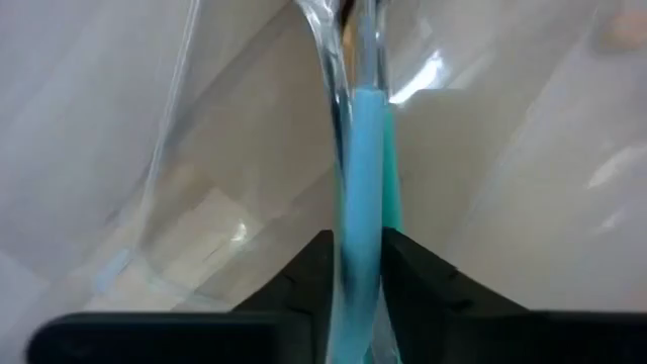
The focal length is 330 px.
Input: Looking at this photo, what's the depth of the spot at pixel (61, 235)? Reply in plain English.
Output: From where the picture was taken, the spot at pixel (61, 235) is about 0.124m away.
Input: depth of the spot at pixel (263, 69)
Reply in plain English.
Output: The camera sees the spot at pixel (263, 69) at a depth of 0.105m.
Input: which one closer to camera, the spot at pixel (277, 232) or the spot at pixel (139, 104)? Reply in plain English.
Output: The spot at pixel (277, 232) and the spot at pixel (139, 104) differ in depth, and the closer of them is the spot at pixel (139, 104).
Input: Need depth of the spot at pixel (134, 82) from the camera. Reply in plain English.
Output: The z-distance from the camera to the spot at pixel (134, 82) is 0.105m.
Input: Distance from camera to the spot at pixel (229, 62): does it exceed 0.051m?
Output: yes
